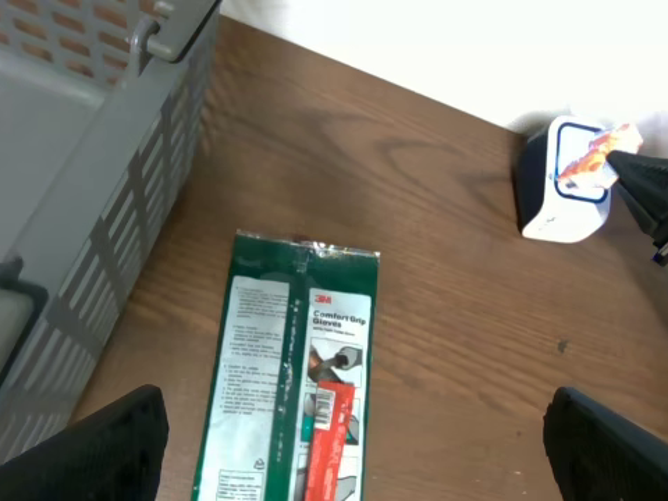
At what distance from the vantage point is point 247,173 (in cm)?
46.0

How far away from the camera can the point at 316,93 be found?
51.8cm

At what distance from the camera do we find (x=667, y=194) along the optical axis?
1.243 feet

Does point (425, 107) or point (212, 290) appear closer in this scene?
point (212, 290)

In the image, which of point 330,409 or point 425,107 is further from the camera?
point 425,107

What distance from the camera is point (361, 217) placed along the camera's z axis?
1.558ft

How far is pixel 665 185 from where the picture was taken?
393mm

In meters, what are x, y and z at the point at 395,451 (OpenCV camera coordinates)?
(0.056, 0.179, 0.399)

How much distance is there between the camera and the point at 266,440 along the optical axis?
364 mm

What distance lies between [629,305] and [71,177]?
58.1 cm

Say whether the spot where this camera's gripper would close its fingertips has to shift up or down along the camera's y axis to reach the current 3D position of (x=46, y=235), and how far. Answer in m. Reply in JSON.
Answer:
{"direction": "up", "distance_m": 0.040}

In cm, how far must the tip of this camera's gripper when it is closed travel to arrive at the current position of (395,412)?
34.2

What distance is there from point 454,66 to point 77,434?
1.757ft

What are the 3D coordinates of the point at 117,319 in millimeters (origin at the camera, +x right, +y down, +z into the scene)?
(-179, 57, 381)

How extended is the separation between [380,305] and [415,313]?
38mm

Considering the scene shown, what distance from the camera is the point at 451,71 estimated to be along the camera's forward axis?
523mm

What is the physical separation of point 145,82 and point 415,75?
1.242 ft

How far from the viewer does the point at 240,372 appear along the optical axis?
1.252ft

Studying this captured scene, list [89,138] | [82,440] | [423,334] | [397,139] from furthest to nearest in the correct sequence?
[397,139], [423,334], [89,138], [82,440]

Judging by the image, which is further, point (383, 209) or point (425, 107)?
point (425, 107)

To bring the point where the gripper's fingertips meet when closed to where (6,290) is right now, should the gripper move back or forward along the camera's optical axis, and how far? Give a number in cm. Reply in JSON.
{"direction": "forward", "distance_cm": 8.0}

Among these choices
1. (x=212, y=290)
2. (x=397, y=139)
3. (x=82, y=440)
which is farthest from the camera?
(x=397, y=139)

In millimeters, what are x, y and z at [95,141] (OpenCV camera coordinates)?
(-114, -53, 221)

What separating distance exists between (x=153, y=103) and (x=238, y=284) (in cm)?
20.6

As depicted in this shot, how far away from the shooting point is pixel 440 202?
509 mm

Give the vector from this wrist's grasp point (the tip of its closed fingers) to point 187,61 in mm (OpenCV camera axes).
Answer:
(-84, -138, 157)

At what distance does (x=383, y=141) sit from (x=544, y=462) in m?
0.376
